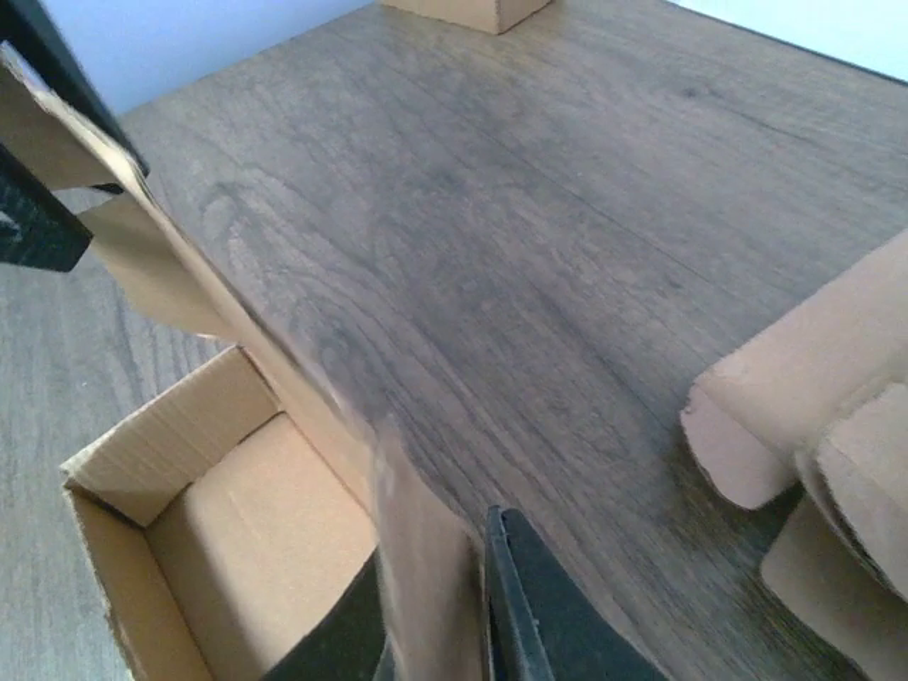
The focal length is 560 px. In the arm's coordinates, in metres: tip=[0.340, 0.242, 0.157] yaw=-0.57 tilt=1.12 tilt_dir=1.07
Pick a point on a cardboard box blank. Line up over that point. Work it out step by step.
Cardboard box blank: at (224, 535)
Where the gripper would land: (514, 672)
Offset right in the image ≈ -0.132 m
Offset up in the image ≈ 0.057 m
Image right, in the arm's axes = (cos(yaw), sin(yaw)) = (cos(-0.57), sin(-0.57)) = (0.842, -0.540)
Image up, in the arm's axes = (-sin(yaw), cos(yaw)) = (0.540, 0.842)
Move = offset right · image right + offset up · image up = -0.132 · (0.842, -0.540) + 0.057 · (0.540, 0.842) = (-0.080, 0.119) m
Target = tip + move = (0.340, 0.242) + (-0.080, 0.119) = (0.260, 0.361) m
Length of the move = √((-0.080)² + 0.119²) = 0.143 m
Lined up to begin with (within 0.02 m)? 0.143 ≥ 0.02, so no
